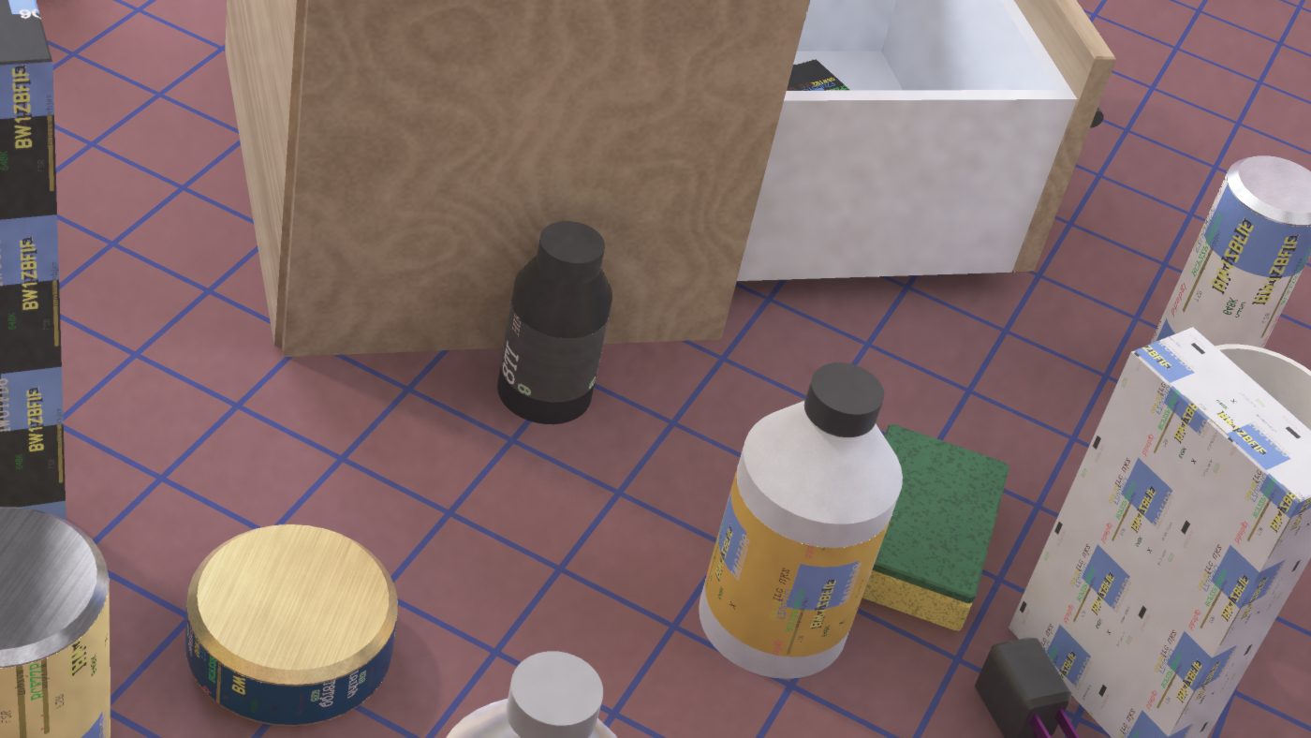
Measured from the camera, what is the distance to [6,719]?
0.720 metres

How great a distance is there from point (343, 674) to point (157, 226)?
32.3cm

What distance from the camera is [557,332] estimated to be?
94.5cm

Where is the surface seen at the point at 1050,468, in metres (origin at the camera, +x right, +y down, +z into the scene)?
(0.197, 0.050, 1.023)

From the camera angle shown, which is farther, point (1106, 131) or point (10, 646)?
point (1106, 131)

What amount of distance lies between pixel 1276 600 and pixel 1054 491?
0.188 meters

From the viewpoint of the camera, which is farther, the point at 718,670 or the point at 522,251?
the point at 522,251

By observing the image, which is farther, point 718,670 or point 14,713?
point 718,670

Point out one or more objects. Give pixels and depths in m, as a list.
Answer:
- can (1244, 255): 1.004 m

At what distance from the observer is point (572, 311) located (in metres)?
0.940

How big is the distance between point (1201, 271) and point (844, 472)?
29.6 cm

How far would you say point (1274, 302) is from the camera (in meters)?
1.022

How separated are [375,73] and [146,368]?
7.53 inches

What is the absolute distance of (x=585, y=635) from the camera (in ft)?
2.930

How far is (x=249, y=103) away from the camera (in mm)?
1051

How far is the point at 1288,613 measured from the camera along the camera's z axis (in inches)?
38.48

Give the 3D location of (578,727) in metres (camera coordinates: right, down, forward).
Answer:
(-0.025, 0.114, 0.655)

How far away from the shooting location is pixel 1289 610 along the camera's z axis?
38.56 inches
